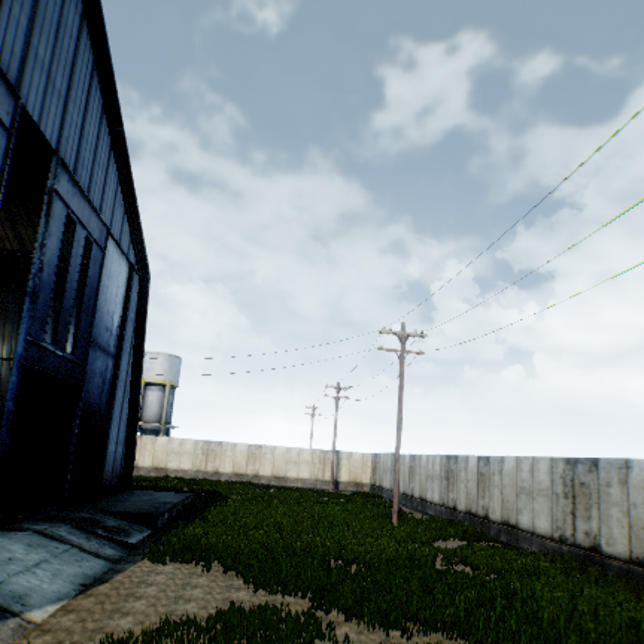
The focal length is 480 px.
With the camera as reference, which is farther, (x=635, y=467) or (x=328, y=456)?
(x=328, y=456)

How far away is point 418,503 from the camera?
30.4m

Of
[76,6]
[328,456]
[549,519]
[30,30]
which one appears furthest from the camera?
[328,456]

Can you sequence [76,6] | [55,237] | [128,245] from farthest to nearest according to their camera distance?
[128,245] → [76,6] → [55,237]

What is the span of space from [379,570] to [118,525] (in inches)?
341

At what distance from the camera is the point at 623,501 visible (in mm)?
13560

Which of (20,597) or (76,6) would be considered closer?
(20,597)

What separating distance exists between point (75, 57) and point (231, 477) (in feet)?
116

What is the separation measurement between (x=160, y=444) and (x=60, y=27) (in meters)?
35.4

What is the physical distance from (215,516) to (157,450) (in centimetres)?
2551

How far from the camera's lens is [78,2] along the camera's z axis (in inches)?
614

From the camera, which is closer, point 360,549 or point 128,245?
point 360,549

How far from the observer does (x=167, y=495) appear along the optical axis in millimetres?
22582

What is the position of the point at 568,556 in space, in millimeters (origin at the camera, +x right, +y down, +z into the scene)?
(7871, 7552, 14630)

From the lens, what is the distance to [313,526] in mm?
18830

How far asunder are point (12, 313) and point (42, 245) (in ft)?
41.9

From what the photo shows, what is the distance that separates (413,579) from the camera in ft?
38.7

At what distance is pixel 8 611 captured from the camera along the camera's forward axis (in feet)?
24.8

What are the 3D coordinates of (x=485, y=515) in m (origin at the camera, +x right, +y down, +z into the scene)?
(7.58, 9.07, 21.49)

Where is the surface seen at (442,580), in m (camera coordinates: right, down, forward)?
(3.09, 6.72, 11.73)

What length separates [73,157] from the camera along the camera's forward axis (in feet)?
51.9

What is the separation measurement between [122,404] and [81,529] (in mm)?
9861

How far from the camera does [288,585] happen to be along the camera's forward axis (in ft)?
34.0
